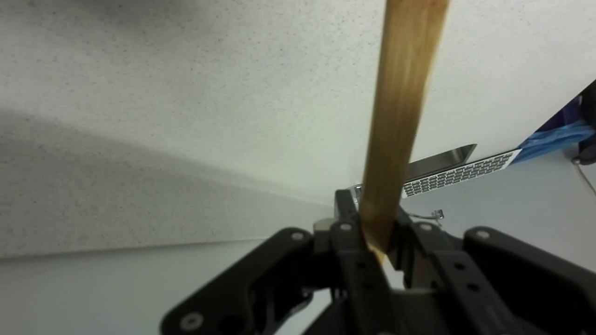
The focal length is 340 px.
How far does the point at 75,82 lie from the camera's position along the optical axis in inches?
9.51

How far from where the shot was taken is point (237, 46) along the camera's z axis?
249mm

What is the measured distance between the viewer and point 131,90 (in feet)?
0.880

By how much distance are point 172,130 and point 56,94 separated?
114mm

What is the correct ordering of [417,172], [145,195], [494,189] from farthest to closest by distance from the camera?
[494,189]
[417,172]
[145,195]

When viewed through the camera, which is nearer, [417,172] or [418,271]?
[418,271]

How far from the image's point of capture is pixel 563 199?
1.783 metres

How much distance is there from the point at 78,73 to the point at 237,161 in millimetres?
278

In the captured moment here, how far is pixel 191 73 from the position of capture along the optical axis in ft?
0.872

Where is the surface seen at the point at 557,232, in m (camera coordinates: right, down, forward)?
(1.320, 0.331, 1.753)

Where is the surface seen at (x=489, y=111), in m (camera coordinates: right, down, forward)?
(0.331, -0.099, 0.596)

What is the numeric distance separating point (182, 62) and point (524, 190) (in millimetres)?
2075

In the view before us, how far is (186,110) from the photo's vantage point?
319 mm

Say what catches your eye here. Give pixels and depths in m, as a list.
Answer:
- spatula (403, 79): 0.095 m

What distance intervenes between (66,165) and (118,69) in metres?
0.140

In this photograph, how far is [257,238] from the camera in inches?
24.62

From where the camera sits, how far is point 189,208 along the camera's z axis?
472 millimetres

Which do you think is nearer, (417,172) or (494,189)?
(417,172)
